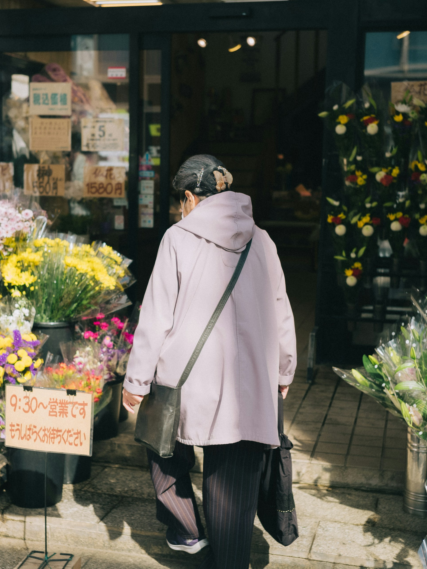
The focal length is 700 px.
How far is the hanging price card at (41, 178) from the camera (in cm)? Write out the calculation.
Endpoints: (24, 180), (64, 180)
Actual span ≈ 35.6 cm
Span in the image = 64 − 24 = 40 px
Depth = focal length × actual span / span in the image = 700 × 35.6 / 40 = 623.0 cm
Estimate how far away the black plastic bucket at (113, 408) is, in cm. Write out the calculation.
Endpoints: (123, 376), (102, 439)
Actual span ≈ 40.5 cm
Span in the image = √((123 − 102)² + (439 − 376)²) = 66 px
Depth = focal length × actual span / span in the image = 700 × 40.5 / 66 = 429.5 cm
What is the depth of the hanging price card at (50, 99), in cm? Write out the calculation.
Endpoints: (29, 99), (71, 99)
Actual span ≈ 35.9 cm
Span in the image = 71 − 29 = 42 px
Depth = focal length × actual span / span in the image = 700 × 35.9 / 42 = 598.3 cm
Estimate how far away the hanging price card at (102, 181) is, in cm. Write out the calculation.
Endpoints: (83, 181), (124, 181)
Actual span ≈ 34.9 cm
Span in the image = 124 − 83 = 41 px
Depth = focal length × actual span / span in the image = 700 × 34.9 / 41 = 595.9 cm
